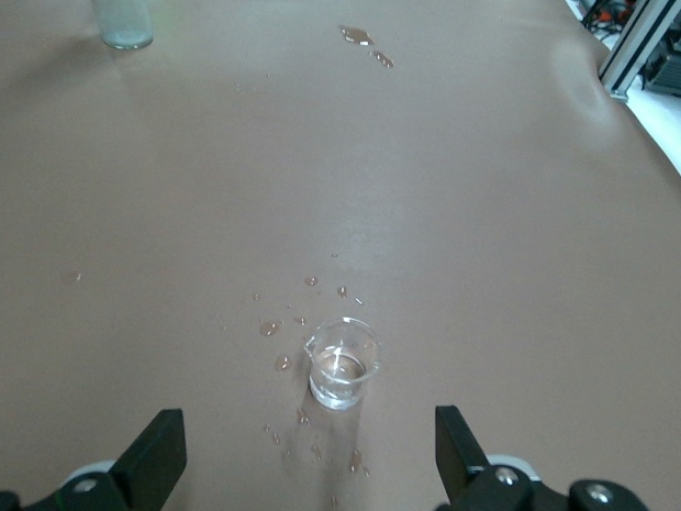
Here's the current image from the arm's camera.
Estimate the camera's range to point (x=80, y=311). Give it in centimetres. Roughly 35.6 cm.
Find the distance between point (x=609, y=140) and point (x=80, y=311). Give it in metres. Roughly 0.685 m.
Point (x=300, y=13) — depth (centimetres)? Roughly 76.7 cm.
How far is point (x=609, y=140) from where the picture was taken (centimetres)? Roughly 60.3 cm.
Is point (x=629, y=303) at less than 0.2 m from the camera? No.
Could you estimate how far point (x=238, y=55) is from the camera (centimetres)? Roughly 65.0 cm.
